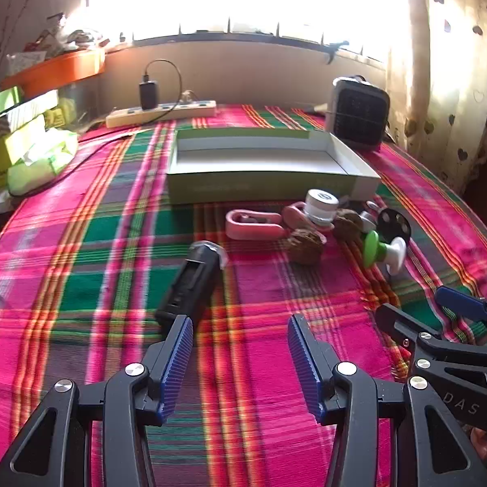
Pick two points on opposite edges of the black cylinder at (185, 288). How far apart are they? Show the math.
Physical size ~ 2.8 cm
Endpoints: (172, 282), (209, 301)
Size in the image = sqrt((209 - 172)**2 + (301 - 282)**2) = 42 px
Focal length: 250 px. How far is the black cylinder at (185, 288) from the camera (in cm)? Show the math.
Depth = focal length * physical size / size in the image = 250 * 2.8 / 42 = 16.7 cm
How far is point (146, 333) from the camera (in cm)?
15.0
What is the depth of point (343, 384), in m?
0.070
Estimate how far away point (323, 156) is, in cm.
35.1
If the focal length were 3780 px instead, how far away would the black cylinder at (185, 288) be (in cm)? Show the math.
Depth = focal length * physical size / size in the image = 3780 * 2.8 / 42 = 252.0 cm
